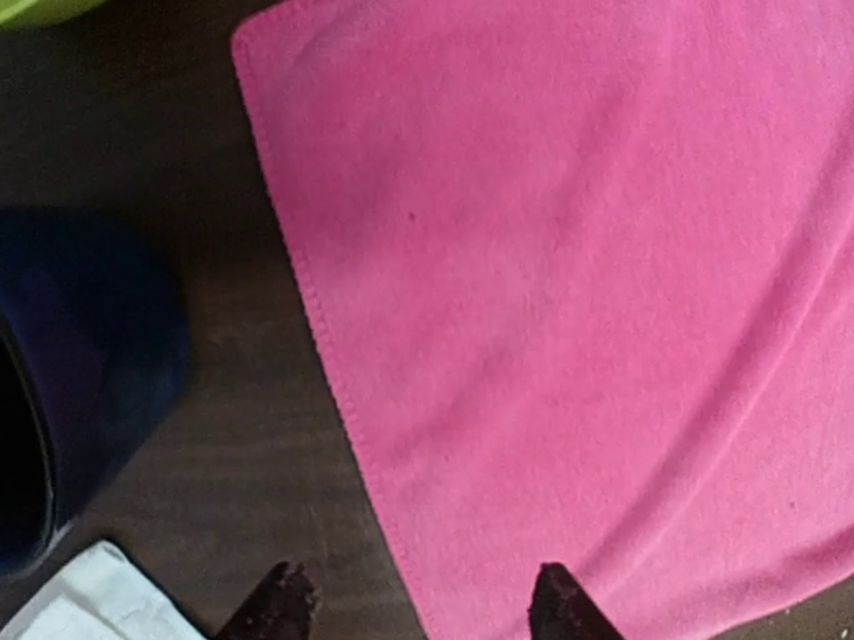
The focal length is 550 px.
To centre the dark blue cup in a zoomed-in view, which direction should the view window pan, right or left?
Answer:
left
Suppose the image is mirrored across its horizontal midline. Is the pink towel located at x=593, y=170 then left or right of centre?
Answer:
right
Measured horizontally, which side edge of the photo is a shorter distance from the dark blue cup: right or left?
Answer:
left
